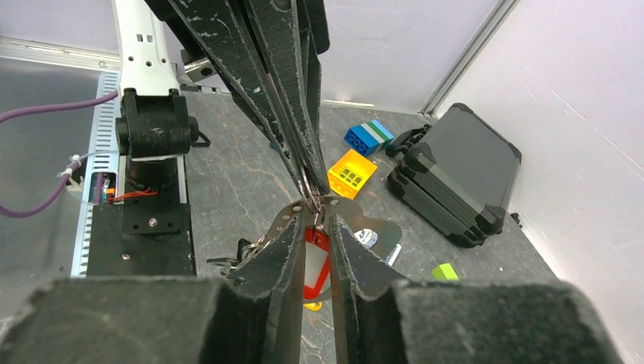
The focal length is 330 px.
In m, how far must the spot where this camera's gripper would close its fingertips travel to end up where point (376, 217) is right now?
0.460

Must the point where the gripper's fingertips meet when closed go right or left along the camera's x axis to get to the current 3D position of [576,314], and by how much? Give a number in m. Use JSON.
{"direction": "right", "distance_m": 0.027}

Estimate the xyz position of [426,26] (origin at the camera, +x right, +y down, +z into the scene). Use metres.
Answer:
(0.256, -0.377, 0.787)

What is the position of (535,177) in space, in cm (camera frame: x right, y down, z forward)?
(49.4, -1.2, 75.0)

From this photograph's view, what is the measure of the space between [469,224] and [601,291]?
12.75 inches

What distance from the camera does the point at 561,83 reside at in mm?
697

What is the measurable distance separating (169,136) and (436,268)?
1.489 feet

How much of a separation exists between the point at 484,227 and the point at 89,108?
68.7cm

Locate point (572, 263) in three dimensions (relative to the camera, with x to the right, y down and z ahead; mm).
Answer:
(529, 169, 681)

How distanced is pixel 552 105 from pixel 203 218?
0.754 meters

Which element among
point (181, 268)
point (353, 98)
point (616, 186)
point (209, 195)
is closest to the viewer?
point (181, 268)

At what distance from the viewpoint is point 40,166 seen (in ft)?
1.411

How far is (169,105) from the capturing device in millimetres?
382

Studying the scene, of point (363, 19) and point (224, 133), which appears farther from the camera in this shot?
point (363, 19)

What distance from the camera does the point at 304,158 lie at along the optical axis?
0.139 m

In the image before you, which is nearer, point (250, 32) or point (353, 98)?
point (250, 32)

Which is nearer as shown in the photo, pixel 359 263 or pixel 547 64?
pixel 359 263

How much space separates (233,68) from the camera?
0.124 meters

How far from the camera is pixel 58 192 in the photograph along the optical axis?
1.340ft

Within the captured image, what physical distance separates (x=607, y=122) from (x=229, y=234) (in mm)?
730

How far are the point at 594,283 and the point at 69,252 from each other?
889 mm

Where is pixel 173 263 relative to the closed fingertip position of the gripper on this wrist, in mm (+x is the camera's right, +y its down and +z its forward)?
(-184, 85, 263)

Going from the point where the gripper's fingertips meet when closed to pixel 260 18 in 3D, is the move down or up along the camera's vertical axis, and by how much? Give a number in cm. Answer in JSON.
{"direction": "up", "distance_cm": 7.7}

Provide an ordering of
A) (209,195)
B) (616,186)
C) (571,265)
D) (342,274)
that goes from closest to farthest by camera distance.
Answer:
(342,274), (209,195), (616,186), (571,265)

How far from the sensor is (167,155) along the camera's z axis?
1.313 feet

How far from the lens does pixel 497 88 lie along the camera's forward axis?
2.701ft

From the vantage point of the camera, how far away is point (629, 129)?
60.5 cm
